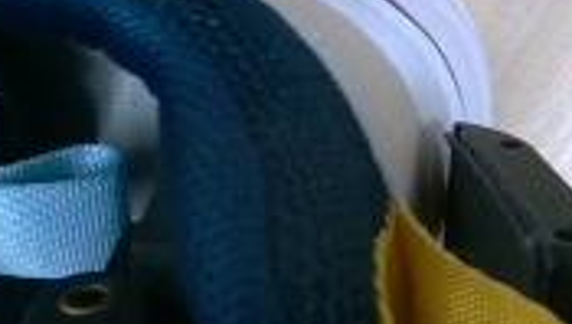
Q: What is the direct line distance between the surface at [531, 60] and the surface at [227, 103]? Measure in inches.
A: 4 in
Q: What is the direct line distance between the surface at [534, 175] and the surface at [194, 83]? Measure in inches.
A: 2 in
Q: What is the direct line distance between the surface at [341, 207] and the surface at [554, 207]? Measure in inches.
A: 1 in
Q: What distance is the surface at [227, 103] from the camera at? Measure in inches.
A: 3 in
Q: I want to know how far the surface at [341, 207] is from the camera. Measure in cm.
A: 7 cm
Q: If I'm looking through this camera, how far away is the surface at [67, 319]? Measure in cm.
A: 7 cm
